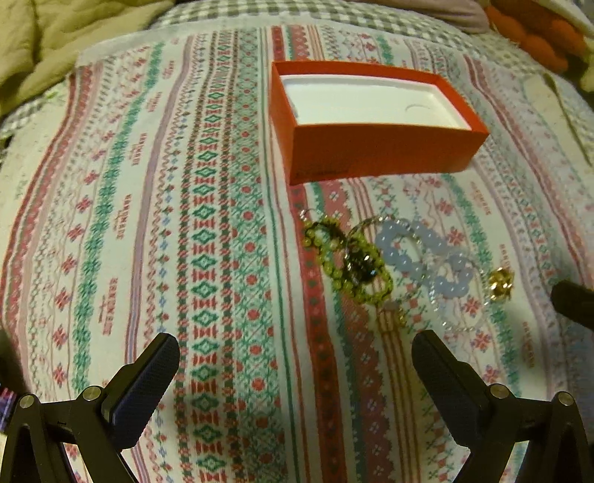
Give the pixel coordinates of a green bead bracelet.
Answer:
(349, 263)

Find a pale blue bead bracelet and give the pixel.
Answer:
[423,256]

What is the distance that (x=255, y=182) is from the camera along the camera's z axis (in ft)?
0.63

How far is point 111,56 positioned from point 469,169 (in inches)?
20.89

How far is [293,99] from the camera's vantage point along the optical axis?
0.645 ft

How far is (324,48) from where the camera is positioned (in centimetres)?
28.9

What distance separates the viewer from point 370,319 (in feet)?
0.51

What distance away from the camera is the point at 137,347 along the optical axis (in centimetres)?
13.5

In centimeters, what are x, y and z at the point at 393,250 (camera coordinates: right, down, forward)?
(6.9, 0.4, 17.8)

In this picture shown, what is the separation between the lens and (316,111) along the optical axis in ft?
0.62

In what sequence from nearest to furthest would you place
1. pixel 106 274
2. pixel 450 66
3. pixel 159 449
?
1. pixel 159 449
2. pixel 106 274
3. pixel 450 66

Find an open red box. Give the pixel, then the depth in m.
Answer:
(375, 148), 0.191 m

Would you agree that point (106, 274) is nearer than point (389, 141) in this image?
Yes

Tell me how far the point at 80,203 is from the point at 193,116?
140 mm

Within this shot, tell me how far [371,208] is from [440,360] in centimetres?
13.3

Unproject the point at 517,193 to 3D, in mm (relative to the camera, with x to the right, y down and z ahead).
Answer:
(254, -60, 219)

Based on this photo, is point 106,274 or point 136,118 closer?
point 106,274

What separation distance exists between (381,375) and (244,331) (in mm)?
86

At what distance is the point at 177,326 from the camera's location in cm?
14.4

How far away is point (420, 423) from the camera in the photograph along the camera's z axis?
12.4cm
